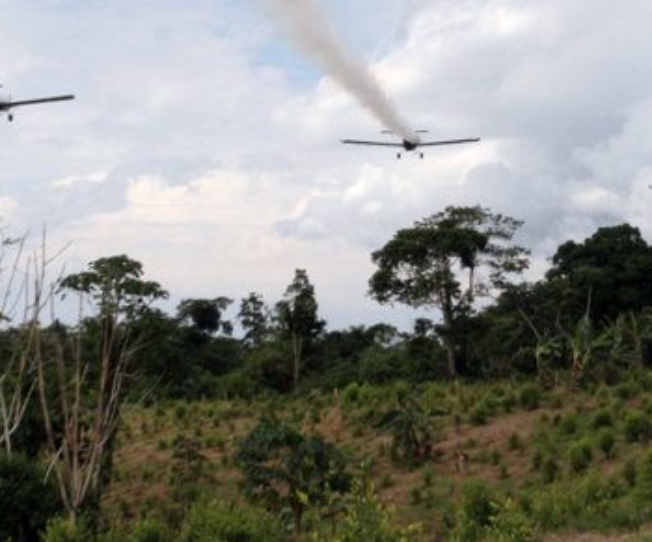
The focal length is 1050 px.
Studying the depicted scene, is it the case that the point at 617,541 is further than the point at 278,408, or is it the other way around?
the point at 278,408

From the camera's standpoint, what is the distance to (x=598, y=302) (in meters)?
44.0

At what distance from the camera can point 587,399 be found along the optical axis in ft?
87.8

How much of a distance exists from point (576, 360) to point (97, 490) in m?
17.9

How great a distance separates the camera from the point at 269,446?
18.6 m

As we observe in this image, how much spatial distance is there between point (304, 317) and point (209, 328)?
10411mm

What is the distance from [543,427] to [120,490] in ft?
31.5

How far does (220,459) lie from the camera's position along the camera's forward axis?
25437 mm

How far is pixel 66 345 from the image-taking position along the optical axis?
84.4 ft

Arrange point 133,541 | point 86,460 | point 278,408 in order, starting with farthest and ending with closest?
point 278,408 → point 86,460 → point 133,541

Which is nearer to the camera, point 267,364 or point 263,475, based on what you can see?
point 263,475

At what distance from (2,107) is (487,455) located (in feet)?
46.6

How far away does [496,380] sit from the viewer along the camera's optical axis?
35520 millimetres

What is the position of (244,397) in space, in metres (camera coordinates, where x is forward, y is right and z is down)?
(36.84, -2.84, 4.34)

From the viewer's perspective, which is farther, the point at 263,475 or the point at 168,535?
the point at 263,475

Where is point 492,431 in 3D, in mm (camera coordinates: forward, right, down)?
(25304, 3848, 3678)

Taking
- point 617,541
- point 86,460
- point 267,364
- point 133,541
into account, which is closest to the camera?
point 617,541

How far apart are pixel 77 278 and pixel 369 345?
80.5ft

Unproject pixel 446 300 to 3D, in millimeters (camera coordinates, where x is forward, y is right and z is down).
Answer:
(42595, 4753, 1136)

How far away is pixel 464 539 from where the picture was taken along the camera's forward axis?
12.2 m

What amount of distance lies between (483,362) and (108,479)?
22.8 meters

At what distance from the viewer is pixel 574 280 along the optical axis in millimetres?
44046

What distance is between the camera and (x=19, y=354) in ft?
69.5
